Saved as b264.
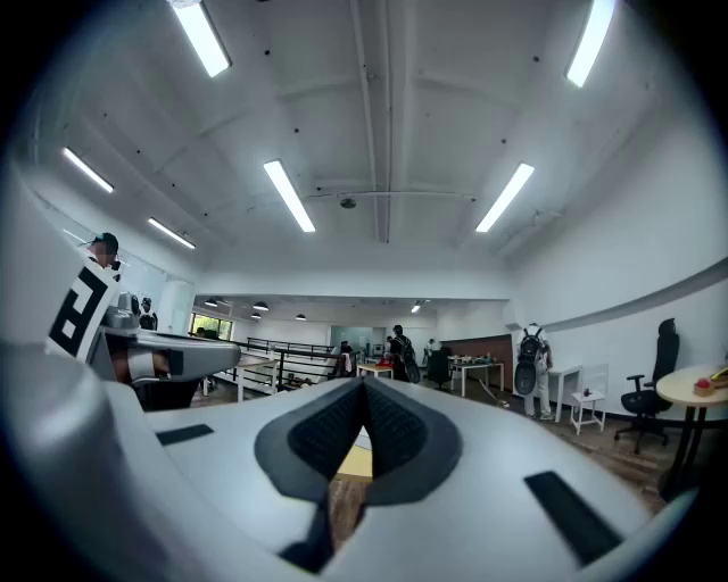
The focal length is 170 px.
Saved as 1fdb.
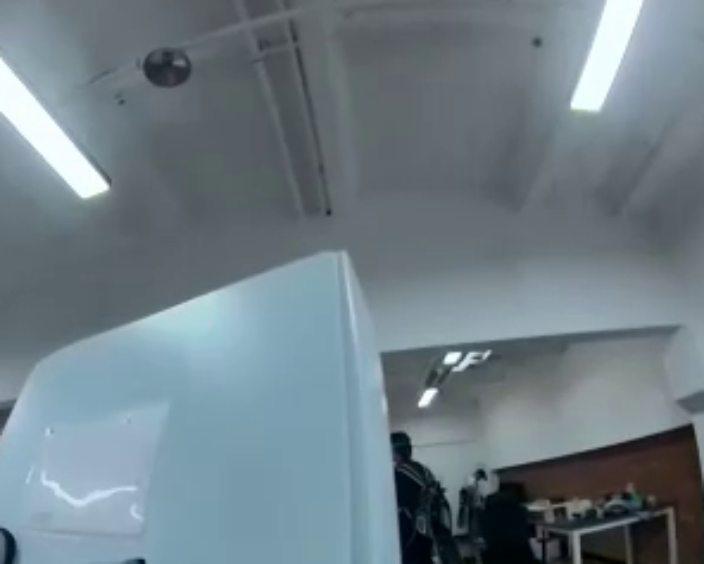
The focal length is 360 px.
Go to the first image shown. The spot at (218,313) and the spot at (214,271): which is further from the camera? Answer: The spot at (218,313) is the farther one.
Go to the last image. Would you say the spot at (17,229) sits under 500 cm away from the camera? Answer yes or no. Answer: Yes.
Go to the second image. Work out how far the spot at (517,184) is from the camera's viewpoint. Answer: Estimated at 309 cm.
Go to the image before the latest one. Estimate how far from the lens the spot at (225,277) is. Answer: Close to 394 cm.
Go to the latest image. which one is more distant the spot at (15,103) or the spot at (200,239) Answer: Looks like the spot at (200,239).
